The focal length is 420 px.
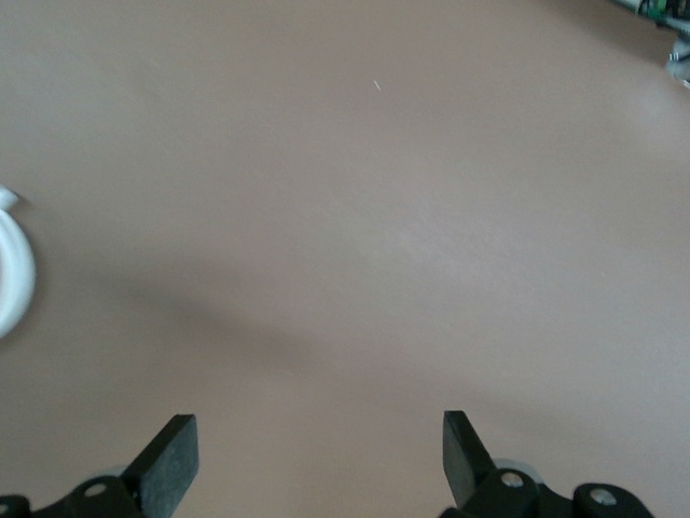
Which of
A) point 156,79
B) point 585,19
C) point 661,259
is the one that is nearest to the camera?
point 156,79

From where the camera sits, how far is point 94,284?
0.399 metres

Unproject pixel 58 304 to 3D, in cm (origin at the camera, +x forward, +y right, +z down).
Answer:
(39.6, -27.7, 3.9)

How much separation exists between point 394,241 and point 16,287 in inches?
14.12

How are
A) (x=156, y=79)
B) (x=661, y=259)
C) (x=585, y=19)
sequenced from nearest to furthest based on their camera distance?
(x=156, y=79)
(x=585, y=19)
(x=661, y=259)

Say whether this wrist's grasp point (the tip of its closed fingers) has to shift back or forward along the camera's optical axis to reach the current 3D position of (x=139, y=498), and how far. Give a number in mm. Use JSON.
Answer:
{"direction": "back", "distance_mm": 52}

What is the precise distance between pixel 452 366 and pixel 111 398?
351mm

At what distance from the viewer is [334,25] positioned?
0.411 m

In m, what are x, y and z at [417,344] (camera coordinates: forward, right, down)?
(0.449, 0.074, 0.087)

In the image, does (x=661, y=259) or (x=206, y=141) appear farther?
(x=661, y=259)

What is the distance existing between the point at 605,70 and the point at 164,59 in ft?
1.509

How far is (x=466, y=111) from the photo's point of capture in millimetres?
436

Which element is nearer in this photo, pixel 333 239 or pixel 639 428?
pixel 333 239

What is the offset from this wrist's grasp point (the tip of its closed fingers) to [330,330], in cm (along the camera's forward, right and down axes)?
(27.0, -0.8, 0.7)

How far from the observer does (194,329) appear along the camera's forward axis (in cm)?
41.5

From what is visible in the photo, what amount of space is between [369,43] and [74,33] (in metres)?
0.274

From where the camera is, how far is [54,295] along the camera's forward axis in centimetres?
39.5

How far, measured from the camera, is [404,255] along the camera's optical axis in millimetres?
439

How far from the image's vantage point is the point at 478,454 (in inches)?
4.61

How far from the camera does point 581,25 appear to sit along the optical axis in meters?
0.446

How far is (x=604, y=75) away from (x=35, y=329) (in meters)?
0.642

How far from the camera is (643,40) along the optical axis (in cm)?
45.6

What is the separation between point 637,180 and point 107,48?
568 mm

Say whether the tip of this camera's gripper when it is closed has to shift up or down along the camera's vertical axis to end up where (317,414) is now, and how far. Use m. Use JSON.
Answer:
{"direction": "down", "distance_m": 0.097}

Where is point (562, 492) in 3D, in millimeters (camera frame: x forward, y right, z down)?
(485, 251, 268)

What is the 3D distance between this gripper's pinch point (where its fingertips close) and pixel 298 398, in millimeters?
285
